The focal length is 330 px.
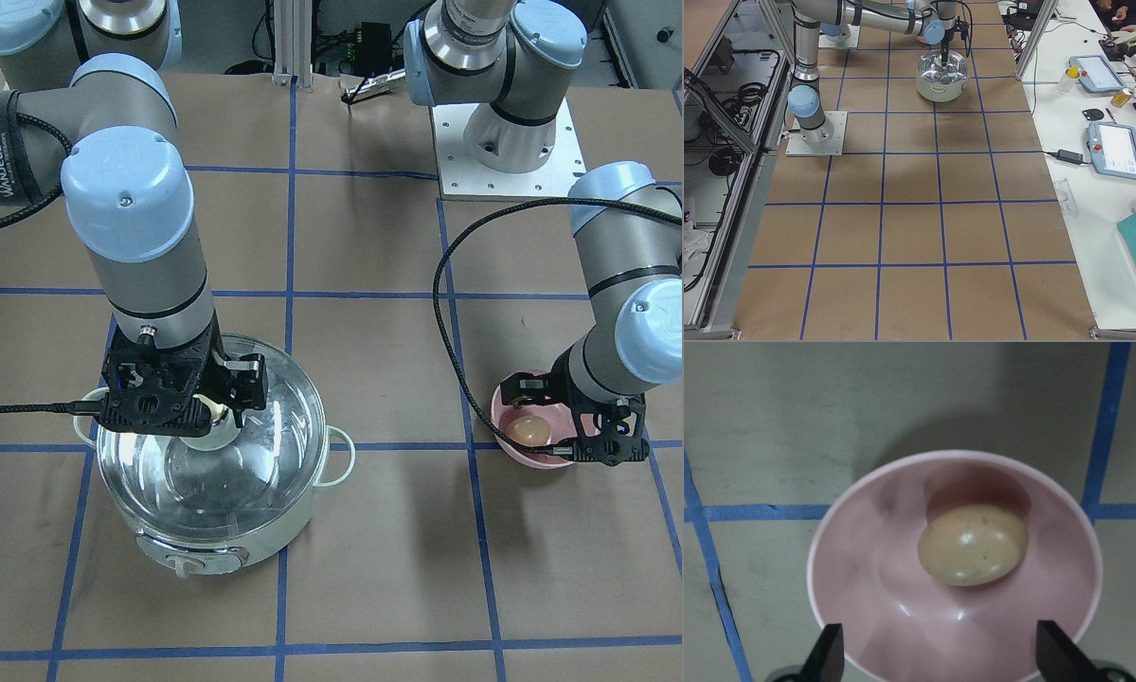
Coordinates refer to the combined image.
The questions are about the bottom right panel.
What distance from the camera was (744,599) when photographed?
23.0cm

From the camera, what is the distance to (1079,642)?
0.229 metres

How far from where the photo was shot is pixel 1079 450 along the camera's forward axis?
0.584 ft

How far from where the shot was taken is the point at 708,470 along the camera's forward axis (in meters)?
0.194

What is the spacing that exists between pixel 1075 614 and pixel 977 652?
0.061m

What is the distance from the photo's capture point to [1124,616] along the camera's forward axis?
8.60 inches

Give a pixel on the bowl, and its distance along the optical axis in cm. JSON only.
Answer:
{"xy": [860, 575], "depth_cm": 19.4}

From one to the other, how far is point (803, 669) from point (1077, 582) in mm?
127

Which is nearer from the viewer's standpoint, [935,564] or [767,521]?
[935,564]

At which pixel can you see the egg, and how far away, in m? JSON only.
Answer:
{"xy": [973, 545], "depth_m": 0.169}

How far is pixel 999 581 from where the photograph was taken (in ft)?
0.655

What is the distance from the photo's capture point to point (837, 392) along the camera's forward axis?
0.173 m

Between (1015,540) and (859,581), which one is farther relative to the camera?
(859,581)

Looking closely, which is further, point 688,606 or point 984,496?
point 688,606

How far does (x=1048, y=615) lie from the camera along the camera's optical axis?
173 millimetres

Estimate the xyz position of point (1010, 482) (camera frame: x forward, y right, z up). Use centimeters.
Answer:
(16.3, 4.9, 1.4)

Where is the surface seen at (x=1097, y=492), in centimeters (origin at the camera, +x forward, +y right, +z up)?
(18.7, 10.6, 1.1)

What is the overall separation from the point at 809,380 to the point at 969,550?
0.122 meters

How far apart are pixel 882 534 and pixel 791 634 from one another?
0.377 ft
